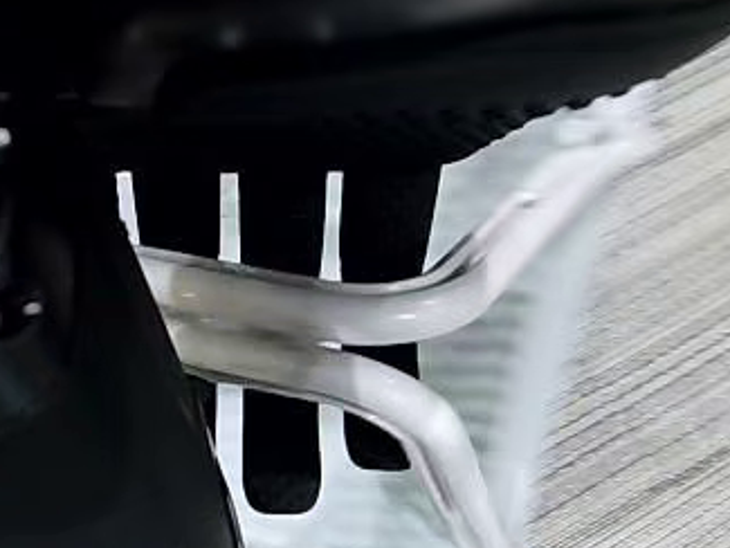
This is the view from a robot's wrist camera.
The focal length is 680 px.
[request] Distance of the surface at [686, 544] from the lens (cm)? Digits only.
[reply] 66.3
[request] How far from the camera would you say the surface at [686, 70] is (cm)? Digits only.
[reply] 91.6
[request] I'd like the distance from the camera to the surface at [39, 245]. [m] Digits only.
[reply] 0.057
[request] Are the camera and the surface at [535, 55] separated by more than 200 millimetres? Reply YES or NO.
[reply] NO
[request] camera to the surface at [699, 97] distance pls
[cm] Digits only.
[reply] 90.0
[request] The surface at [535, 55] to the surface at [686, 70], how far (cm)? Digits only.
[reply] 94.6
